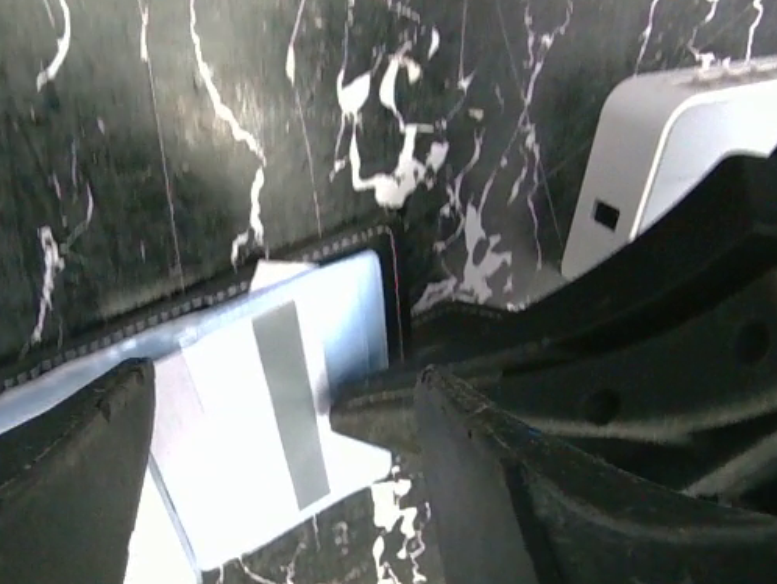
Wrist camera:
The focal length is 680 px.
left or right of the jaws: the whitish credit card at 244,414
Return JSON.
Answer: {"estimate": "left"}
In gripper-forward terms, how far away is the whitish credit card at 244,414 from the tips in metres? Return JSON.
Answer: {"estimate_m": 0.011}
